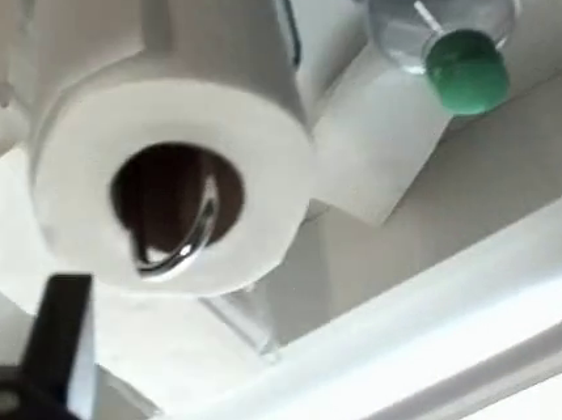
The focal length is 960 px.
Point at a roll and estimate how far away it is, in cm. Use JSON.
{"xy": [170, 124], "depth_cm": 27.1}
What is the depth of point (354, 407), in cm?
75.6
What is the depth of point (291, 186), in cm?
28.8
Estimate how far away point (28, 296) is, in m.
0.517
